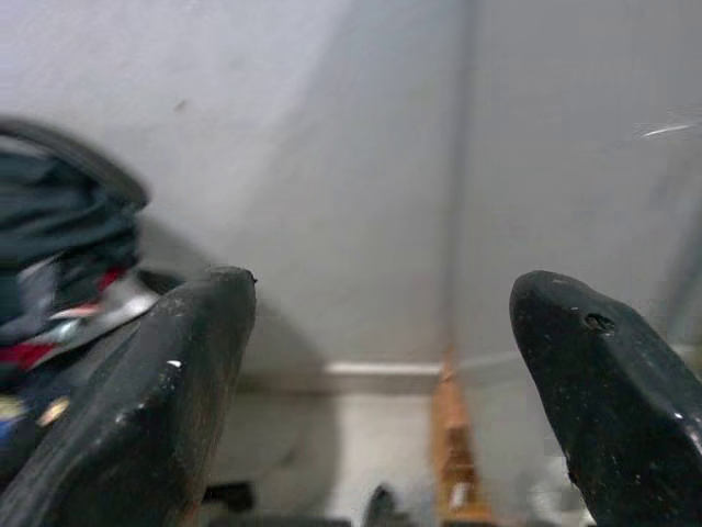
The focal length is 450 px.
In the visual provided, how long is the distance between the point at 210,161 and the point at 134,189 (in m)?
0.137

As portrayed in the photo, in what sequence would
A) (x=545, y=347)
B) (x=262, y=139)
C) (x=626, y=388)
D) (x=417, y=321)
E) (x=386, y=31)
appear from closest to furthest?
(x=626, y=388), (x=545, y=347), (x=386, y=31), (x=262, y=139), (x=417, y=321)

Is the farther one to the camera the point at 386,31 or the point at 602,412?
the point at 386,31

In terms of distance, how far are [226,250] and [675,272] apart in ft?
2.263

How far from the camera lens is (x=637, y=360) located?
0.209ft

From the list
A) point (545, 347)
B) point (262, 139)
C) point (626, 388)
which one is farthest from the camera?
point (262, 139)

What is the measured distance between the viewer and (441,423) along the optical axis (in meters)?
0.792

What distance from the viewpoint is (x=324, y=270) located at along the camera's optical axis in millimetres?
808

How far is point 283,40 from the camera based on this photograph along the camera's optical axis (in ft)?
1.886

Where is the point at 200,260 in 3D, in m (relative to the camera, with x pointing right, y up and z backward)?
(-0.274, 0.010, -0.806)

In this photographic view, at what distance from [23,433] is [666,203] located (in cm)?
53.6

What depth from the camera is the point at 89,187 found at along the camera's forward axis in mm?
568

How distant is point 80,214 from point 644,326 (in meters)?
0.586

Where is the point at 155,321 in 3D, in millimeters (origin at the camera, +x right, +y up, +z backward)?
(-30, -8, -69)

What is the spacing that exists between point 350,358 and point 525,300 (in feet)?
2.787

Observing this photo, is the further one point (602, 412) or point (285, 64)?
point (285, 64)

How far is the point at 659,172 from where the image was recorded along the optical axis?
0.216 m

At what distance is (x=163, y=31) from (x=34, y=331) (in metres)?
0.402

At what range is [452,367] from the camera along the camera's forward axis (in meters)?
0.789

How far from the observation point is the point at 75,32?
0.584 metres

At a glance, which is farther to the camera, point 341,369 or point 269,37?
point 341,369

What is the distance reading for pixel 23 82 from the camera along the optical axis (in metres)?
0.626

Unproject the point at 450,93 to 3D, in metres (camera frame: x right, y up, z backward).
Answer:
(0.132, 0.232, -0.596)
